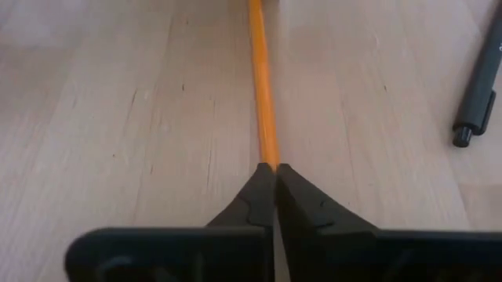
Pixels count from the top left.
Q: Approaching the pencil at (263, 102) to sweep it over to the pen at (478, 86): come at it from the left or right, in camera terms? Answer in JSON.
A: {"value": "left"}
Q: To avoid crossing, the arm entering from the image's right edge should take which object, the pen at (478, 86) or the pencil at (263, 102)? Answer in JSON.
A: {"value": "the pen"}
